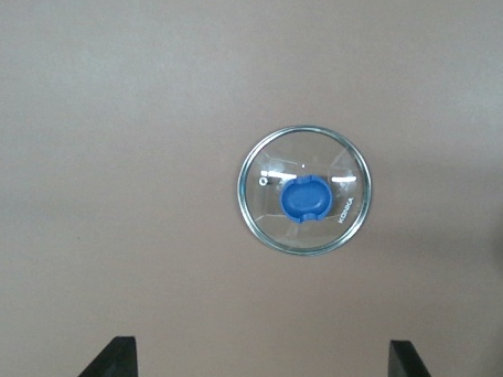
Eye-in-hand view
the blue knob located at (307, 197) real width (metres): 0.06
